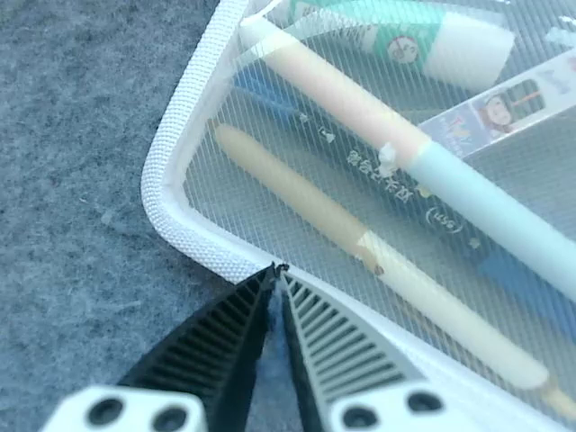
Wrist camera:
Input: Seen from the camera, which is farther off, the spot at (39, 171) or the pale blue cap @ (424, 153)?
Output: spot at (39, 171)
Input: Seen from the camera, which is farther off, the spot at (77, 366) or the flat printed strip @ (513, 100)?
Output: spot at (77, 366)
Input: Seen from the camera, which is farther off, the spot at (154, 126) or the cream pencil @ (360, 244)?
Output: spot at (154, 126)
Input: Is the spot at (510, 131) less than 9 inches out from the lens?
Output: Yes
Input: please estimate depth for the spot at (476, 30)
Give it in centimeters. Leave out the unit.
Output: 12.7
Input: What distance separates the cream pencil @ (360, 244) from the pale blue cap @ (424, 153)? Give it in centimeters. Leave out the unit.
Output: 3.5
